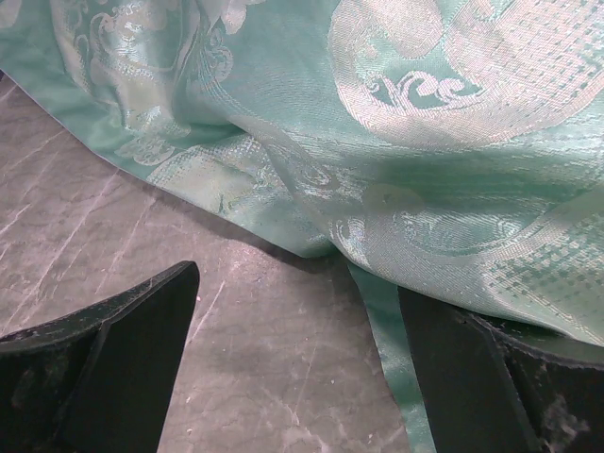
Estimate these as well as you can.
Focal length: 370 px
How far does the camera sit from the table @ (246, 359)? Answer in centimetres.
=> 19.7
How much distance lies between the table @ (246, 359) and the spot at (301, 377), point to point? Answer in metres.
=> 0.031
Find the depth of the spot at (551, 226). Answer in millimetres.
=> 79
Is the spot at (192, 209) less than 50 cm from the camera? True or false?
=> true
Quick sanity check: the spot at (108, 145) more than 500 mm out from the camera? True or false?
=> false
